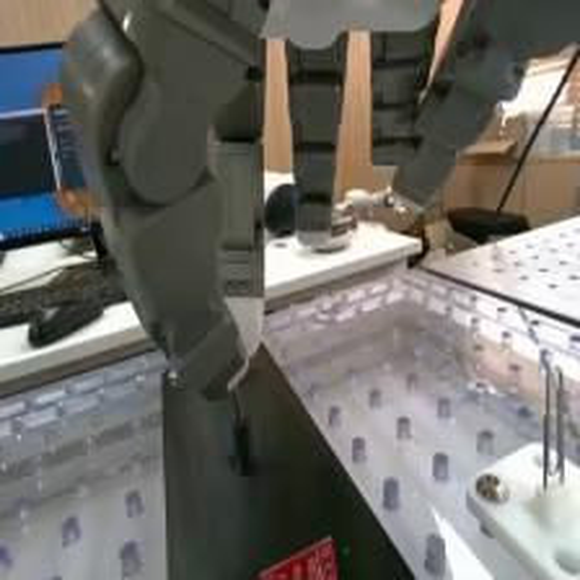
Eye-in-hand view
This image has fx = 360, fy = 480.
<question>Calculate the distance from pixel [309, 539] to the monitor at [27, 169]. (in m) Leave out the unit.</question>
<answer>0.932</answer>
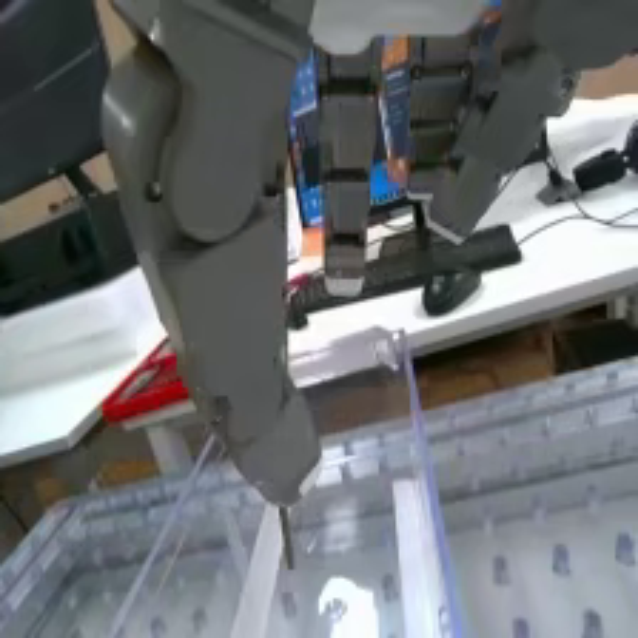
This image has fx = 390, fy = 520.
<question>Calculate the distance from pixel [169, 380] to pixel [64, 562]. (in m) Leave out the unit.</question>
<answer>0.389</answer>
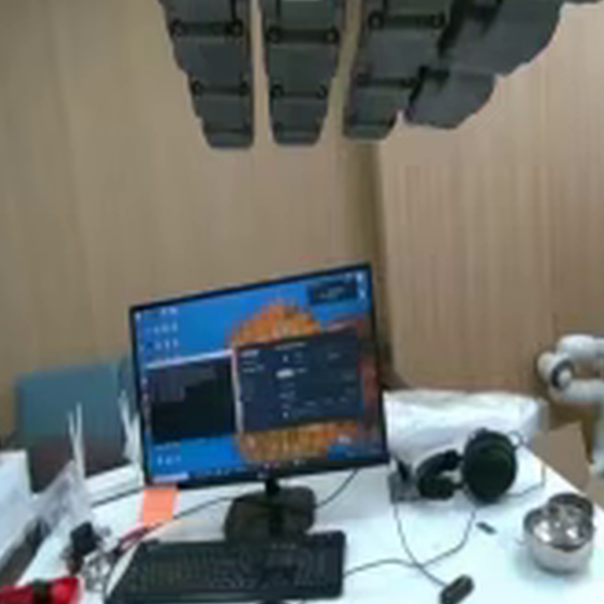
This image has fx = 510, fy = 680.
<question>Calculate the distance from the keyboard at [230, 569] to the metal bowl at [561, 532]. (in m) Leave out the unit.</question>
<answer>0.579</answer>
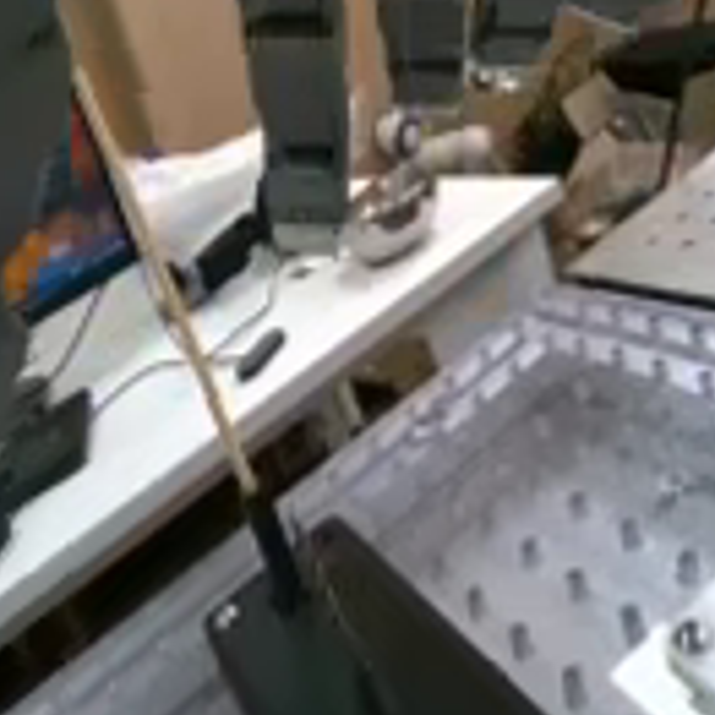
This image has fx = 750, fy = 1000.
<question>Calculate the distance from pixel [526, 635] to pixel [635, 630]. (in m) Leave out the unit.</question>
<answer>0.034</answer>
